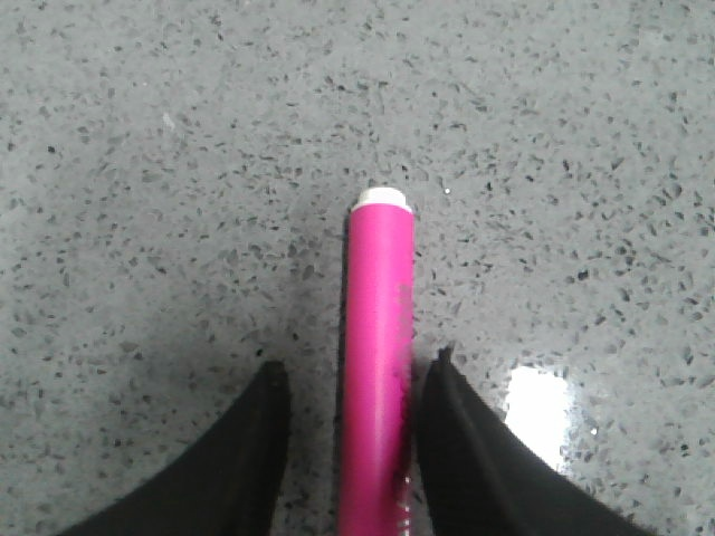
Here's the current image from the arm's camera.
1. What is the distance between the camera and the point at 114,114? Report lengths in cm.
Roughly 15.3 cm
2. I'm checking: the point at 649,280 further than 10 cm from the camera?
Yes
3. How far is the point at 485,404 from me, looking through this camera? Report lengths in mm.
Roughly 94 mm
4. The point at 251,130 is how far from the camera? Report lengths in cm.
Roughly 15.0 cm
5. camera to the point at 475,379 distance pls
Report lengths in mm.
Roughly 129 mm
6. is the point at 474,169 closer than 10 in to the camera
Yes
